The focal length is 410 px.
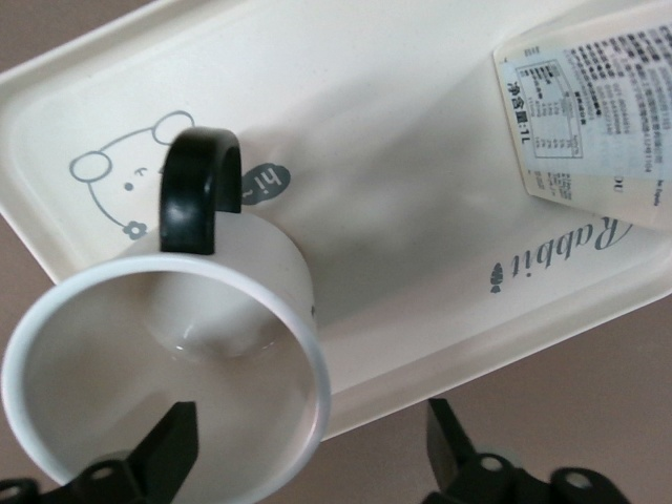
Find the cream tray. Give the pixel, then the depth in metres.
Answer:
(419, 211), 0.201 metres

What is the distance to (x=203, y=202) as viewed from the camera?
0.382ft

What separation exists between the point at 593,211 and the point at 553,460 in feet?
0.621

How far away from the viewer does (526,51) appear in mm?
157

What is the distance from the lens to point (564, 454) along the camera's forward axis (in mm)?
265

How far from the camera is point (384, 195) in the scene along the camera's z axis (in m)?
0.197

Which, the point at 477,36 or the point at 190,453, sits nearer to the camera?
the point at 190,453

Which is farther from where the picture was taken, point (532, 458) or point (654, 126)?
point (532, 458)

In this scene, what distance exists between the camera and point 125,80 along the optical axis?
0.170m

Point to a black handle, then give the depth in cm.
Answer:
[200, 189], 11.6 cm

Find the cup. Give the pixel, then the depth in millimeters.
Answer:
(168, 366), 184 millimeters

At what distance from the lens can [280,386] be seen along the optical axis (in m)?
0.174

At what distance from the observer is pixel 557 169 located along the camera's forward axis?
0.172m

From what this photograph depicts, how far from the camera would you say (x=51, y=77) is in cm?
16.7

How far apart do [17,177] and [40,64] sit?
50 mm

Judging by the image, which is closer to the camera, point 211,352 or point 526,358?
point 211,352

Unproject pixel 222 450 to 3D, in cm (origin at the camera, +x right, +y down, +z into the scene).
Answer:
(-4.5, 7.5, 15.6)

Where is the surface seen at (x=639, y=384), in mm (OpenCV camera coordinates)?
(188, 80, 253)

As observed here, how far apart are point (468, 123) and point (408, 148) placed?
30 mm

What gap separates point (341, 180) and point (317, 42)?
0.060 m
